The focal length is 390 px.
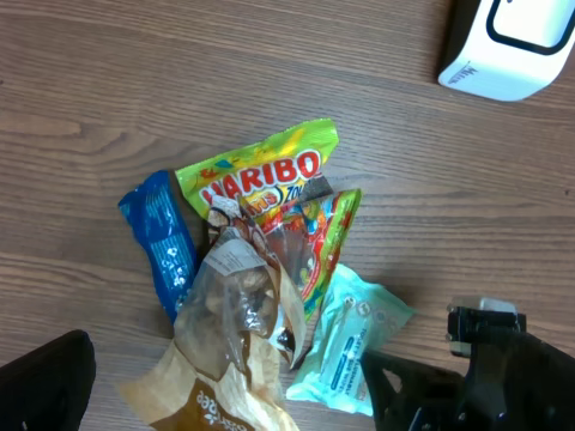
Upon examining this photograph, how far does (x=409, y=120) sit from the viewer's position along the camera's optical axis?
372 millimetres

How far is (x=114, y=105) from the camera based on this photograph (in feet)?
1.14

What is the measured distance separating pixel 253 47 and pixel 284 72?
3.6cm

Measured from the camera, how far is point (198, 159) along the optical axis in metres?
0.36

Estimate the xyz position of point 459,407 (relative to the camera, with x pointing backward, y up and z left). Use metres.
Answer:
(-0.236, -0.119, -0.106)

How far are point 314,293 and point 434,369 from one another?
110mm

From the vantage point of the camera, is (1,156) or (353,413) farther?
(353,413)

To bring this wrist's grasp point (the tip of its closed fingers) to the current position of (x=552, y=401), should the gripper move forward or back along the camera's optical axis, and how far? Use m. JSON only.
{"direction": "back", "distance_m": 0.027}

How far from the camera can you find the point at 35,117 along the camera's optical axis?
1.121 ft

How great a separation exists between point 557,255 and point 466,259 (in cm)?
10.0

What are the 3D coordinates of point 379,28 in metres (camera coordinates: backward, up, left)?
(-0.365, 0.177, -0.087)

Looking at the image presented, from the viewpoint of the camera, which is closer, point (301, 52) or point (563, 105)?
point (301, 52)

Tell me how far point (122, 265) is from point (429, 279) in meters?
0.29

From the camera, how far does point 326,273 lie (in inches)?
13.22

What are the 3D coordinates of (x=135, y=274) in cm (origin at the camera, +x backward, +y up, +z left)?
(-35.5, -5.4, 13.7)

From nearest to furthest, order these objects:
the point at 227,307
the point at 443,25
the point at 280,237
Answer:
the point at 227,307
the point at 280,237
the point at 443,25

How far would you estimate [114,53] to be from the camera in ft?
1.13

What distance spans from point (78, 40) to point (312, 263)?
11.10 inches

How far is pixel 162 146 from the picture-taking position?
352 mm

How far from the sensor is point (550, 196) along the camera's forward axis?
1.276 ft

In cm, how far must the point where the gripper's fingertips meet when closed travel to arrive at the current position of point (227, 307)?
18.0

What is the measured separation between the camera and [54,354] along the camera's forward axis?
7.8 cm

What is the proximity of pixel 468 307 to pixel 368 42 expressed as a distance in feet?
0.83

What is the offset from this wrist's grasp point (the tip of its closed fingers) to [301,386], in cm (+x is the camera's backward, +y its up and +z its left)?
(-25.3, -11.9, -1.2)

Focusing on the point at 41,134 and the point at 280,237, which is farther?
the point at 41,134

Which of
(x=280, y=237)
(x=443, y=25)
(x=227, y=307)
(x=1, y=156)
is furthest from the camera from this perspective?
(x=443, y=25)

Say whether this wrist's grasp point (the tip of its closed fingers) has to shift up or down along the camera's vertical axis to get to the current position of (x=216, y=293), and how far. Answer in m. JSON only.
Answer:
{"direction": "down", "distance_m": 0.021}
